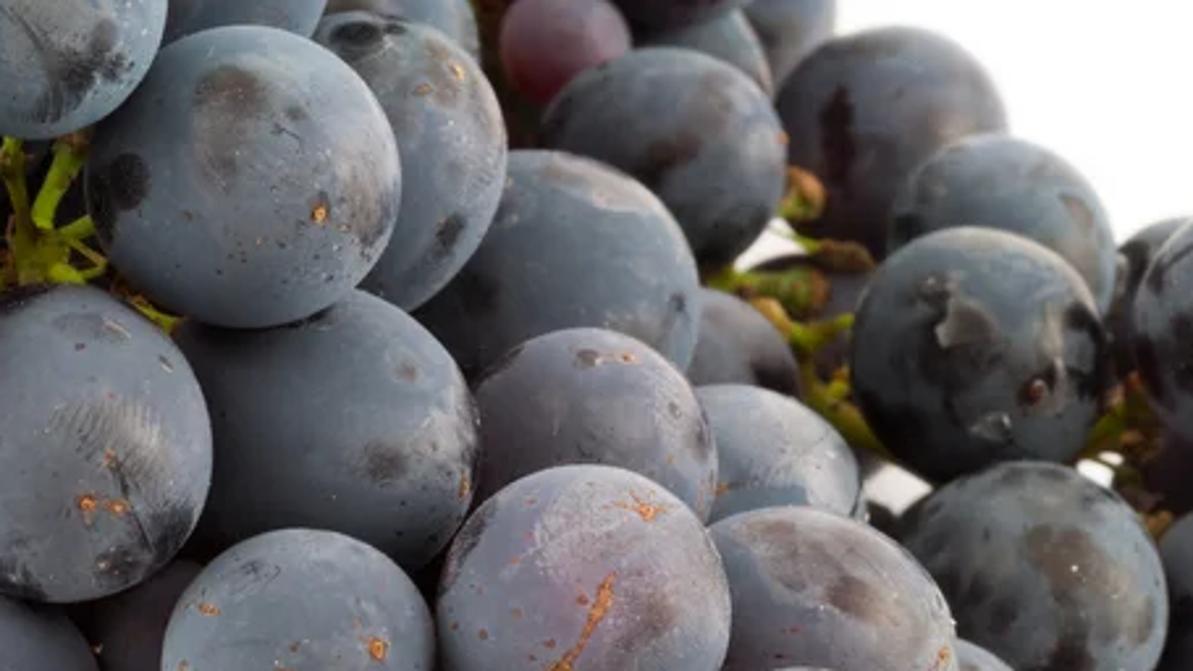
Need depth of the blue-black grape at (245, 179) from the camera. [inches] 5.8
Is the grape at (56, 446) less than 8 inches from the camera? Yep
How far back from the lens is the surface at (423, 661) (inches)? 5.8
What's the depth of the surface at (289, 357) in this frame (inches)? 6.2
